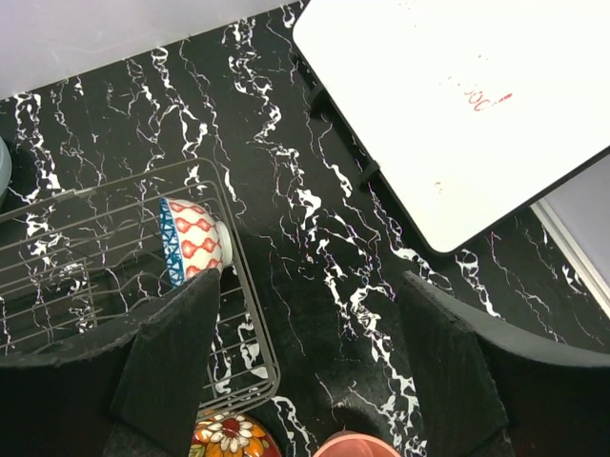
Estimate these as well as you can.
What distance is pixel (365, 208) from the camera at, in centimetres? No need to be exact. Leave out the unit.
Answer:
49
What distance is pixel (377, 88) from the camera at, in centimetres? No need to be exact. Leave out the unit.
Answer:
47
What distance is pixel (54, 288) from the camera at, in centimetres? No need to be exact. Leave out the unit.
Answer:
46
